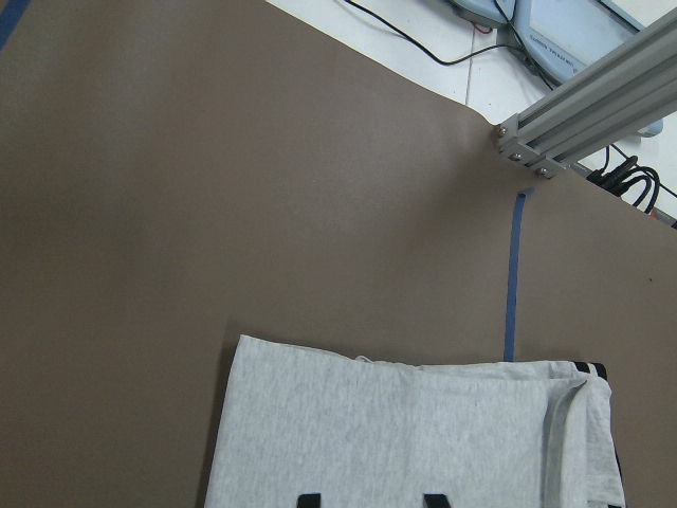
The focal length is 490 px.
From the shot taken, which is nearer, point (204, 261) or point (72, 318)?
point (72, 318)

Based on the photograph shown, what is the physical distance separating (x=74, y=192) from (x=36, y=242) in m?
0.035

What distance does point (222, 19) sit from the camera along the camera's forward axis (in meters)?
0.357

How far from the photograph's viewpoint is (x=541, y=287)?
1.410ft

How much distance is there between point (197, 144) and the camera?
12.64 inches

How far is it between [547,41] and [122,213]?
636 mm

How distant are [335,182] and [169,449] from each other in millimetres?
206

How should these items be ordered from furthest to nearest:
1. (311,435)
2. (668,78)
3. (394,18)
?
(394,18) > (668,78) > (311,435)

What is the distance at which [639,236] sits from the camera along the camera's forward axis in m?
0.520

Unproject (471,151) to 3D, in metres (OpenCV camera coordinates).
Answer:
(0.117, -0.093, 0.436)

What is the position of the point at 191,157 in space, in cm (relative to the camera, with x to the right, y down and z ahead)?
(-9.5, -6.4, 31.7)

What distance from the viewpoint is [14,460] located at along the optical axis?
23.3cm

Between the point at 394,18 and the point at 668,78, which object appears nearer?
the point at 668,78

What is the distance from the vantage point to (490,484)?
0.345 m

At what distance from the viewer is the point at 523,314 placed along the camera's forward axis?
16.19 inches

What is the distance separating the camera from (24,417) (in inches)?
9.44

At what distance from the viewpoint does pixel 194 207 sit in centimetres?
30.8

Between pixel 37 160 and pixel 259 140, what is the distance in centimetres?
13.5

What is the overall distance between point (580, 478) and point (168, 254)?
1.160 ft

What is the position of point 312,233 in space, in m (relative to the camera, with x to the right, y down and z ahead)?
(-0.018, -0.016, 0.342)

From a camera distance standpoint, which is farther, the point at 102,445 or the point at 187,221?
the point at 187,221

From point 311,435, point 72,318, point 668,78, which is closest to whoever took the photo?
point 72,318

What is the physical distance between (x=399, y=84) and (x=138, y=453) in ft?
1.105
